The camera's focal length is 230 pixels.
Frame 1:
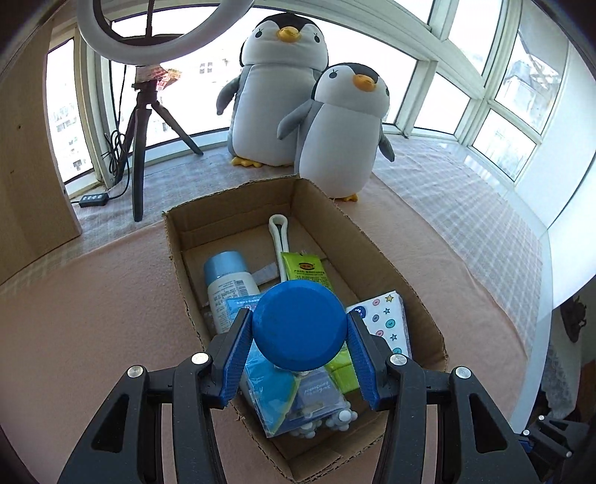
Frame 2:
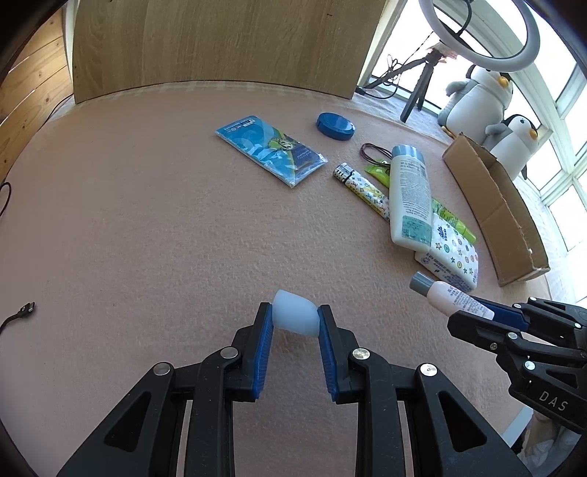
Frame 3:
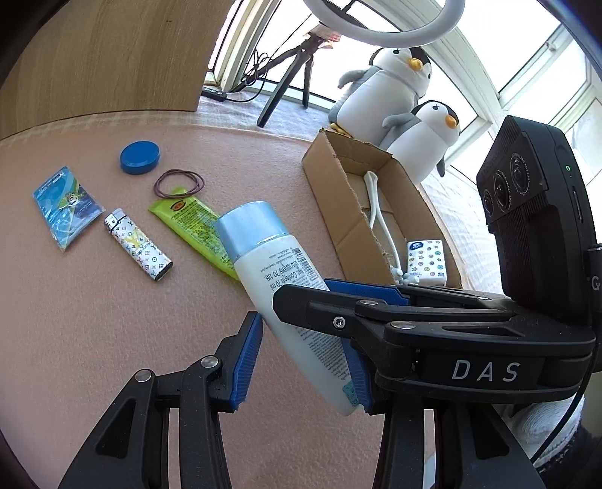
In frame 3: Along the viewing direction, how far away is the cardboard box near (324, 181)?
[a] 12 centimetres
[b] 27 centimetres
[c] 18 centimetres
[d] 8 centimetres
[b]
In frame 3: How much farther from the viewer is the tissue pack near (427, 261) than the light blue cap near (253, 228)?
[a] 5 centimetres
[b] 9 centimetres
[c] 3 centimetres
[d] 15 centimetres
[d]
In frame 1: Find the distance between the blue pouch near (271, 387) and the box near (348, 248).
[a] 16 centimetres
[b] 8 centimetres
[a]
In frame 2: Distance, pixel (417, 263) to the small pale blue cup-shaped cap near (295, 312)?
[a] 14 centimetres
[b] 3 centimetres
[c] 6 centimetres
[a]
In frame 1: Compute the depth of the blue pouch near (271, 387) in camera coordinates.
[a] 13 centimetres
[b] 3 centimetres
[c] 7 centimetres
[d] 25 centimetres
[a]
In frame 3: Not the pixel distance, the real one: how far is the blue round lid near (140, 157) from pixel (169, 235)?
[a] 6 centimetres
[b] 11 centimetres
[b]
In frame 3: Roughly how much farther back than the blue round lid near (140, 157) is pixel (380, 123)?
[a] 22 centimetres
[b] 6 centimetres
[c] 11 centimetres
[a]
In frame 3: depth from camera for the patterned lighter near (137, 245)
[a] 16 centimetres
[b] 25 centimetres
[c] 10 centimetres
[a]
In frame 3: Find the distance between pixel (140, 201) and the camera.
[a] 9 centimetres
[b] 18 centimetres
[b]
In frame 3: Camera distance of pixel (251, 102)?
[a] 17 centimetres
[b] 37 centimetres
[b]
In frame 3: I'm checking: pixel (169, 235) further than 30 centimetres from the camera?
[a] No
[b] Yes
[a]
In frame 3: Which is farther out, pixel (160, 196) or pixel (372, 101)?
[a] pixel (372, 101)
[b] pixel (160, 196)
[a]
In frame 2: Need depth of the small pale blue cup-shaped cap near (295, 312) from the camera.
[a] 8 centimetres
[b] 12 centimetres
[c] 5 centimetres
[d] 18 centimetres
[b]
